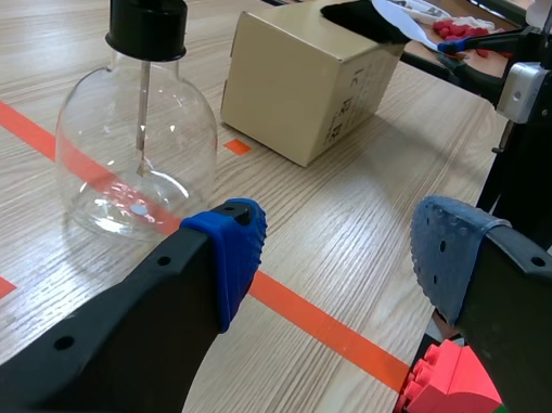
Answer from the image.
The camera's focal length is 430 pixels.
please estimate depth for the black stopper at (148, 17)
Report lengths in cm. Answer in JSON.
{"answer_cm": 20.5}
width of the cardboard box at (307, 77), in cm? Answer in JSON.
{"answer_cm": 12.5}
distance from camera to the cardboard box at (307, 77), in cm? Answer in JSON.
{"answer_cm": 33.9}
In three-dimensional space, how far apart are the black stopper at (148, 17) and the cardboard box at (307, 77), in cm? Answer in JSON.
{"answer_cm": 15.6}
